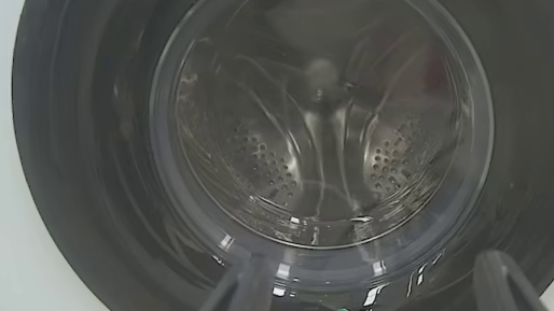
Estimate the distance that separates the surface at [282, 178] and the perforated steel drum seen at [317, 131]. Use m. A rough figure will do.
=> 0.06 metres
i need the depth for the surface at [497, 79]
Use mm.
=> 432 millimetres
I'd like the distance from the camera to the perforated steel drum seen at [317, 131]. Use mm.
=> 511 millimetres
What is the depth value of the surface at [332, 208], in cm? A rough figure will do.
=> 54 centimetres
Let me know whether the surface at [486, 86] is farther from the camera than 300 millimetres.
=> yes
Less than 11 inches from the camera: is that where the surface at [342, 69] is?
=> no
